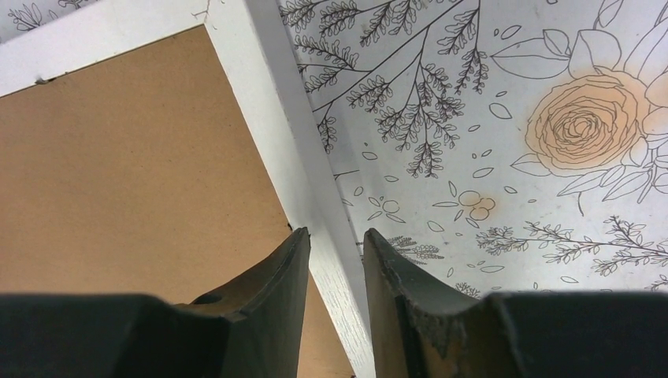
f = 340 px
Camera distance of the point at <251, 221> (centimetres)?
Approx. 17.6 centimetres.
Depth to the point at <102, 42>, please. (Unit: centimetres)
Approx. 13.7 centimetres.
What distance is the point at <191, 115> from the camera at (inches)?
Approx. 5.9 inches.
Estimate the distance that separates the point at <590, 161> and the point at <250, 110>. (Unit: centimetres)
Approx. 13.8 centimetres.
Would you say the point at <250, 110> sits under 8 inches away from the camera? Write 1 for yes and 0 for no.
1
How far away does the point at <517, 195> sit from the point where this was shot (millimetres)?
Approx. 150 millimetres.
